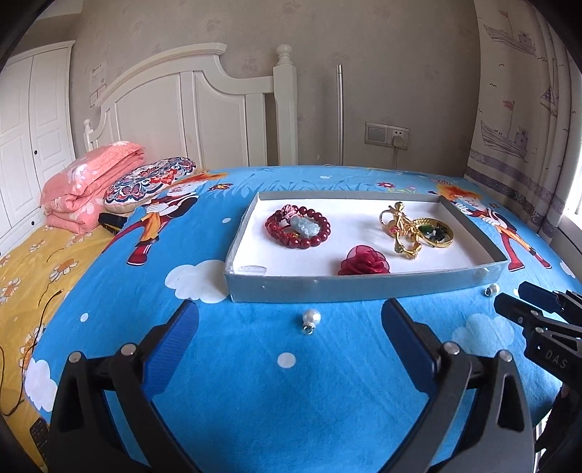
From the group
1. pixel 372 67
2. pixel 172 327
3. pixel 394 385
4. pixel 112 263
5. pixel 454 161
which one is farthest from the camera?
pixel 454 161

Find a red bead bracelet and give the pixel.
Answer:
(297, 231)

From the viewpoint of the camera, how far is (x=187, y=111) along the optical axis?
809 mm

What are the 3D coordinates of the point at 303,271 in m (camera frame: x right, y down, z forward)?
(0.013, 0.031, 0.213)

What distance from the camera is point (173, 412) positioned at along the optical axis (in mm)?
99

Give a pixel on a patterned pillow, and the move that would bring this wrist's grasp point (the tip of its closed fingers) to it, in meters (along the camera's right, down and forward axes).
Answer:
[149,182], offset (-0.432, -0.210, 0.446)

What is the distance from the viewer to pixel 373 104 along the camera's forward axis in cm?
69.0

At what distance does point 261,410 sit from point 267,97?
0.91 meters

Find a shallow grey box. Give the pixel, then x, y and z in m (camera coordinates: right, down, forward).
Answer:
(364, 287), at (0.059, 0.038, 0.169)

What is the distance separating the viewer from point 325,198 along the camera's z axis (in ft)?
1.01

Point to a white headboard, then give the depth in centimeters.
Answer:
(189,109), 80.3 centimeters

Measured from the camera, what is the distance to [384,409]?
10.1 cm

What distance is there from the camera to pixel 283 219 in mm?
272

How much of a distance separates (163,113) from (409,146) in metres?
1.10

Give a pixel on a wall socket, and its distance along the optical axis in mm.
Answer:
[387,135], 737 mm

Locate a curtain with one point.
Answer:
(527, 109)

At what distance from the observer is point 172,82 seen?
2.409 ft

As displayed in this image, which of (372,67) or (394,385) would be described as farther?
(372,67)

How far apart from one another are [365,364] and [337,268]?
102mm

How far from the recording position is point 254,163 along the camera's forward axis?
0.88 metres

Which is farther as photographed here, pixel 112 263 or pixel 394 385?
pixel 112 263

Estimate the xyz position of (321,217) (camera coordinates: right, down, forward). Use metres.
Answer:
(0.039, -0.028, 0.280)

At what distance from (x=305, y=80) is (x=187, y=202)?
2.231 ft
